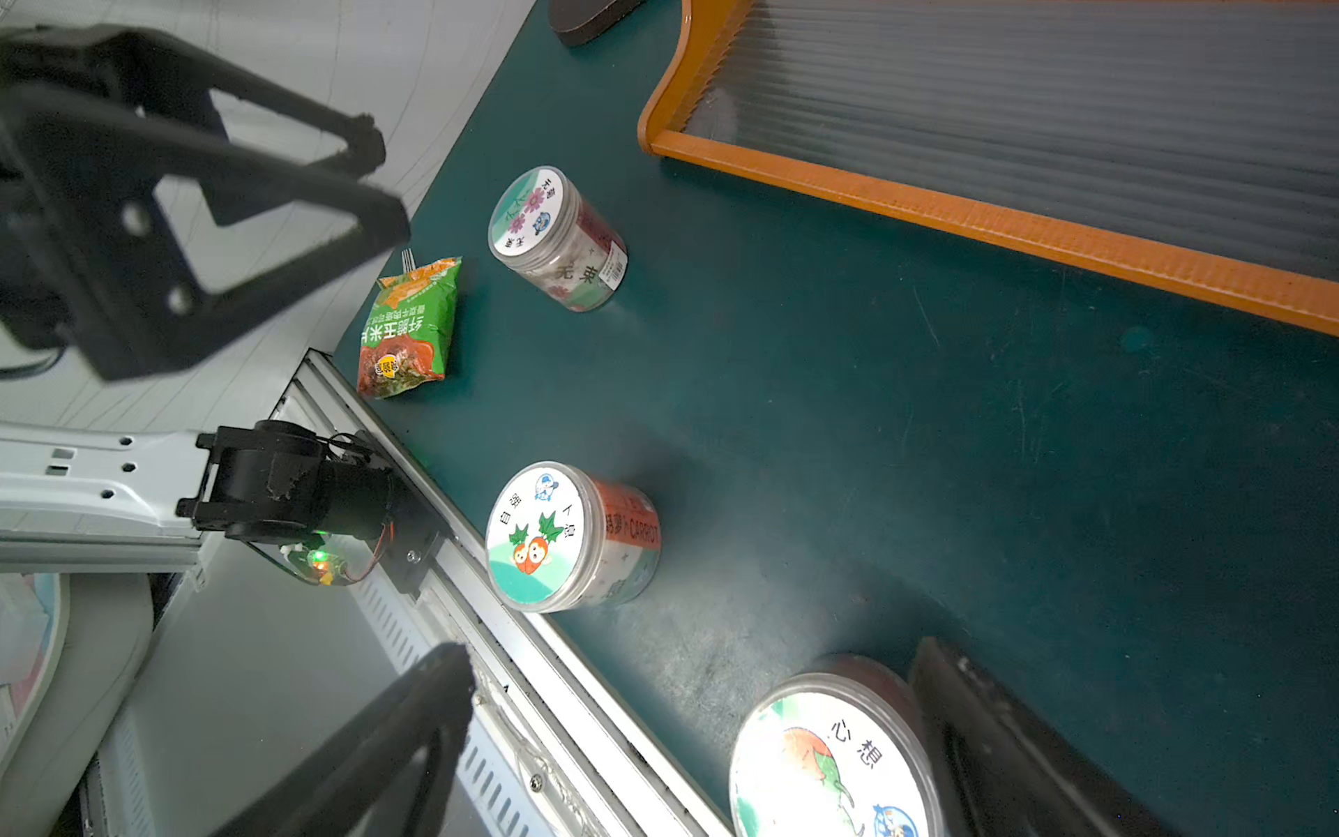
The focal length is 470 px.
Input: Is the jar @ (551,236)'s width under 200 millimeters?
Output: Yes.
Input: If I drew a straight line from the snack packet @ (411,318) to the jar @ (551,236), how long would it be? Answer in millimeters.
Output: 233 millimeters.
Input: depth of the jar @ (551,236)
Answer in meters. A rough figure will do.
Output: 0.36 meters.
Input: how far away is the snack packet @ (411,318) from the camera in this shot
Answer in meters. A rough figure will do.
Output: 0.50 meters.
